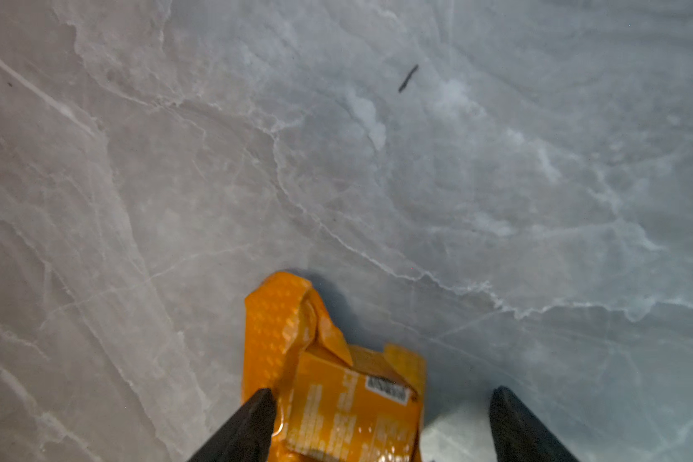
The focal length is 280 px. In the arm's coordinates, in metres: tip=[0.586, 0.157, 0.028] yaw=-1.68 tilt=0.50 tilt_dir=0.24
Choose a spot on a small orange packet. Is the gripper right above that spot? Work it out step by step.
Small orange packet: pixel (347, 393)
Going straight down, the gripper lands at: (378, 402)
Offset right in the picture ≈ -0.008 m
Offset up in the picture ≈ 0.007 m
Picture right, in the arm's axes = (cos(yaw), sin(yaw)) = (cos(-1.68), sin(-1.68)) = (-0.109, -0.994)
Picture up, in the arm's axes = (-sin(yaw), cos(yaw)) = (0.994, -0.109)
Move = offset right * picture right + offset up * picture up = -0.008 * (-0.109, -0.994) + 0.007 * (0.994, -0.109) = (0.008, 0.007) m
New position = tip + move = (0.586, 0.157) + (0.008, 0.007) = (0.594, 0.164) m
Distance to move = sqrt(0.008^2 + 0.007^2) = 0.011 m
Lined up (within 0.02 m)? 0.011 < 0.02, so yes
